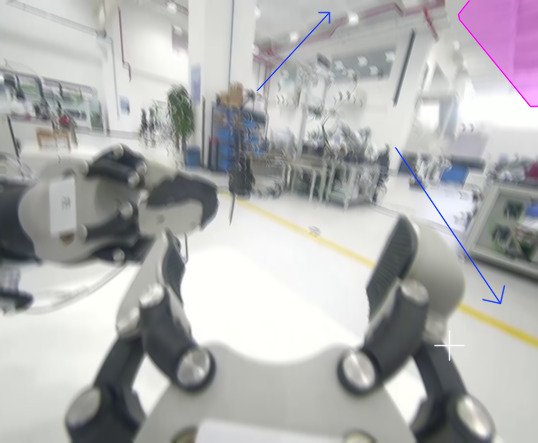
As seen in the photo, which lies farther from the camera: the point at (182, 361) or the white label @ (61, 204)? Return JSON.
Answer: {"value": "white label @ (61, 204)"}
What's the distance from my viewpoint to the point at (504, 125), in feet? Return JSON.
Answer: {"value_ft": 16.1}
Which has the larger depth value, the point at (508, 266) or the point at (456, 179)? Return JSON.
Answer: {"value": "point at (456, 179)"}
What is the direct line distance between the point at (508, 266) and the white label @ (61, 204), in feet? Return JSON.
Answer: {"value_ft": 12.3}
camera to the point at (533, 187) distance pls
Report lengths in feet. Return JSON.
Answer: {"value_ft": 6.8}
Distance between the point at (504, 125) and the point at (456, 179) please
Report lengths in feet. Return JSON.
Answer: {"value_ft": 4.9}
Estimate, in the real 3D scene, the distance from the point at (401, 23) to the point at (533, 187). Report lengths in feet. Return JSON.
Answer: {"value_ft": 17.0}
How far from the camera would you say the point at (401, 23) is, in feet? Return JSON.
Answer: {"value_ft": 15.9}
